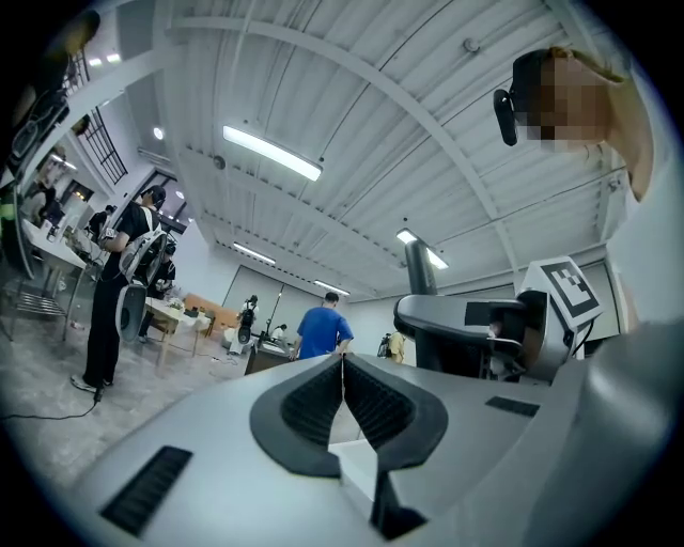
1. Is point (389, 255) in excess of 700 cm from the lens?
No.
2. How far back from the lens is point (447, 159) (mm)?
Close to 1290 mm.
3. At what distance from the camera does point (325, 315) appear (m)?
1.850 m from the camera.
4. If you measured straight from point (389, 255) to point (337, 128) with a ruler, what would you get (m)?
Around 2.338 m.
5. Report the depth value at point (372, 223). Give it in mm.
2528 mm, roughly.
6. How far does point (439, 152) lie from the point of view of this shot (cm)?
125.2 cm, roughly.
